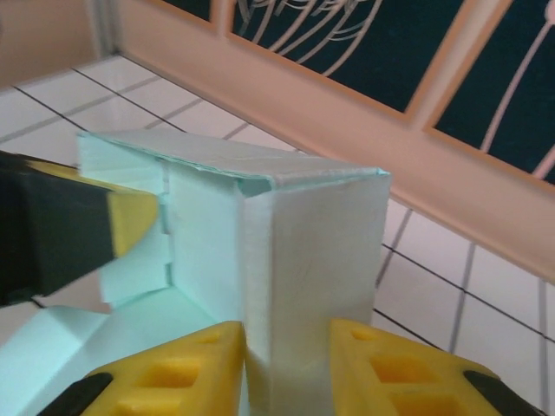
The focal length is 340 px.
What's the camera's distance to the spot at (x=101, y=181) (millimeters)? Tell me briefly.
The depth is 178 mm.

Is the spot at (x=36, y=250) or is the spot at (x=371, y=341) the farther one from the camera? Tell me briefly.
The spot at (x=36, y=250), by depth.

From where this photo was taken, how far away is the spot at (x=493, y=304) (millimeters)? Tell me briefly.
Approximately 426 mm.

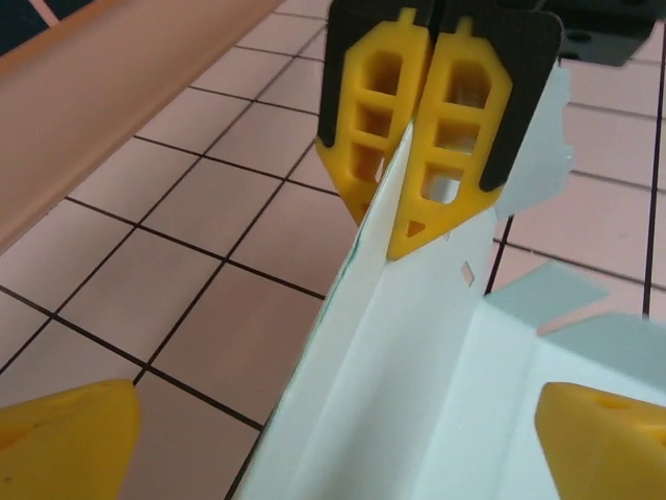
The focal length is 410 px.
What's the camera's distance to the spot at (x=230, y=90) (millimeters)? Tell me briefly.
The depth is 489 mm.

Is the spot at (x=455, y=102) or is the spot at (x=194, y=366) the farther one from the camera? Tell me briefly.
The spot at (x=194, y=366), by depth.

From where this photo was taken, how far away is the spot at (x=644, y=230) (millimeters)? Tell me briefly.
Approximately 316 mm.

